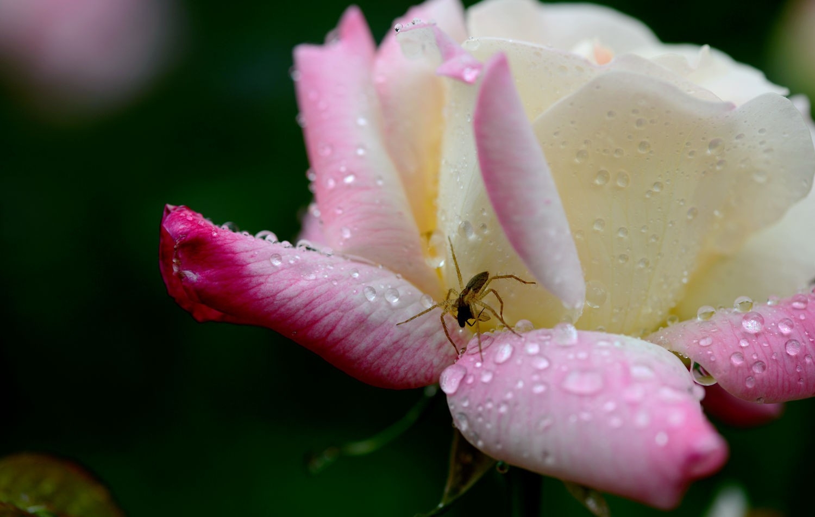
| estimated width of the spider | 1.5 cm. |
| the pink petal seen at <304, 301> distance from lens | 12.3 cm. |
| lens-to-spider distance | 12.8 cm. |
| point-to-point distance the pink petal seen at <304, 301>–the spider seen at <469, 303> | 2.0 cm. |
